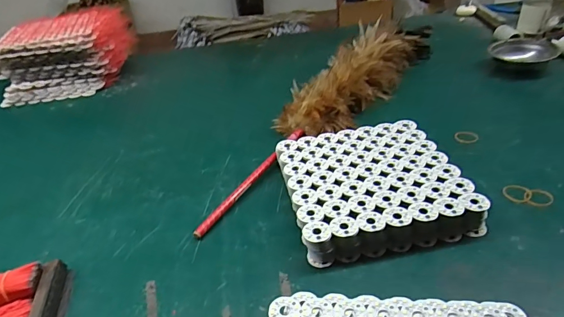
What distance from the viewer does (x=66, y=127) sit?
0.794 metres

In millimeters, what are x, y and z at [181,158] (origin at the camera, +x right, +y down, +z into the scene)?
(-168, 0, 649)

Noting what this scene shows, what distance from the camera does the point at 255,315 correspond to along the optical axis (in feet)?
1.290

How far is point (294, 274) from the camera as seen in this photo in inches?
17.03

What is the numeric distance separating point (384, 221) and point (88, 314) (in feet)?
1.090

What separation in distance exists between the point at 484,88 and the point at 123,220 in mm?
768

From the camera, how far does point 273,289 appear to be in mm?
417

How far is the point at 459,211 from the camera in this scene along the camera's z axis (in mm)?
436

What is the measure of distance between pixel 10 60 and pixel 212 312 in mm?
809

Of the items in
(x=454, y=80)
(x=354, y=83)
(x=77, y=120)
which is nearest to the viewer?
(x=354, y=83)

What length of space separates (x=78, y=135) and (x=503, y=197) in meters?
0.736

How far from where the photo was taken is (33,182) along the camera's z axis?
64.2cm

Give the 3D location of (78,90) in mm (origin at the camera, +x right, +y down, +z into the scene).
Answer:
(-480, -160, 922)

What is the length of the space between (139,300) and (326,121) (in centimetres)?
39.2

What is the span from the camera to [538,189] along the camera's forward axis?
1.674 feet

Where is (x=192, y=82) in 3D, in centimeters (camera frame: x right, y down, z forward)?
(-21.4, -18.2, 93.2)

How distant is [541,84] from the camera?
0.764m

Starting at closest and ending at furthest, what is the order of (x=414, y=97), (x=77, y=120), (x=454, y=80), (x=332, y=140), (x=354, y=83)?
1. (x=332, y=140)
2. (x=354, y=83)
3. (x=77, y=120)
4. (x=454, y=80)
5. (x=414, y=97)

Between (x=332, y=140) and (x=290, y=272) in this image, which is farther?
(x=332, y=140)

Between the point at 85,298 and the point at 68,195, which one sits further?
the point at 68,195

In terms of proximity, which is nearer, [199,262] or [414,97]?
[199,262]

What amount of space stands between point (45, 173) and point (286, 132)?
16.29 inches

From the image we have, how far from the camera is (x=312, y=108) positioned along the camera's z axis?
63.5cm
